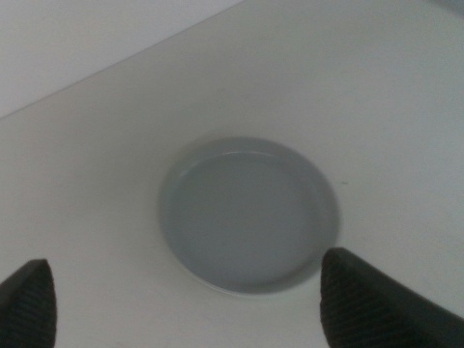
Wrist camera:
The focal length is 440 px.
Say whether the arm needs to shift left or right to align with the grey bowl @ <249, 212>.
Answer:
Right
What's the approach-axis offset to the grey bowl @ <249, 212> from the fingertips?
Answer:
13.8 inches
